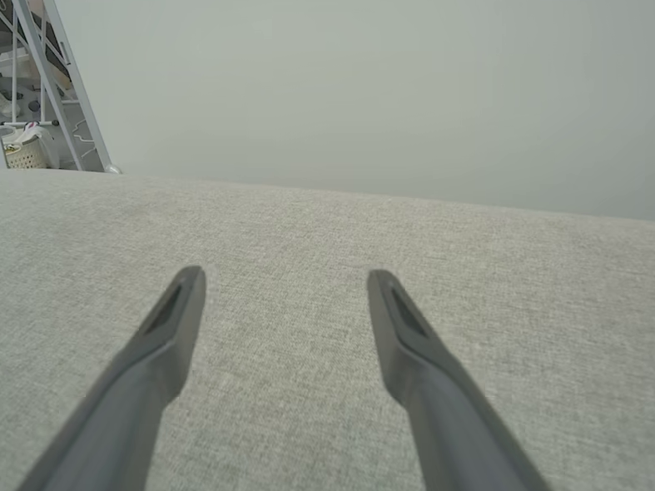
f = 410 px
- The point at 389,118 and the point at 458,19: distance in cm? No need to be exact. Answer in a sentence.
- The distance from the point at 389,118 to the point at 458,19 is 11 centimeters.
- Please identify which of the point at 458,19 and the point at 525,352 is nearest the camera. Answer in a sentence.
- Of the point at 525,352 and the point at 458,19, the one nearer the lens is the point at 525,352.
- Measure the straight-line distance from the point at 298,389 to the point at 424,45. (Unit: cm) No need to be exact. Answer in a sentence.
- A string stretched from the point at 298,389 to the point at 424,45 would measure 37 centimeters.
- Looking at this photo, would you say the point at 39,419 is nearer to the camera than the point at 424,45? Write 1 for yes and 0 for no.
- 1
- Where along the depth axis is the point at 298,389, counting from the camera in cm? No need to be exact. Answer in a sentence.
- Seen from the camera, the point at 298,389 lies at a depth of 14 centimeters.
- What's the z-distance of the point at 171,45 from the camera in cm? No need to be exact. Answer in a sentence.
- Looking through the camera, the point at 171,45 is about 50 centimeters away.
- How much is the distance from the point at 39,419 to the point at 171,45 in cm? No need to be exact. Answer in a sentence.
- The segment joining the point at 39,419 and the point at 171,45 has a length of 49 centimeters.
